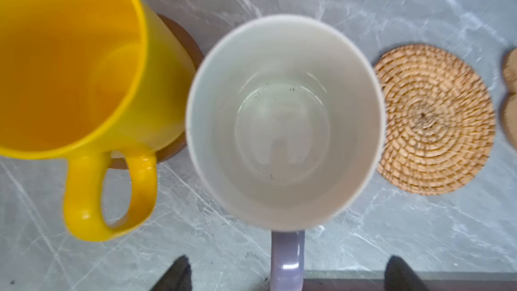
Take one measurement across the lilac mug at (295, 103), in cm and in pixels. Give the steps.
Actual span ≈ 8.9 cm
Edges: (229, 212), (340, 32)
Span in pixels = √((340 − 229)² + (212 − 32)²) = 211 px
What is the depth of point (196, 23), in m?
0.237
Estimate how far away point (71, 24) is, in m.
0.166
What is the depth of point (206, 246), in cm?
21.4
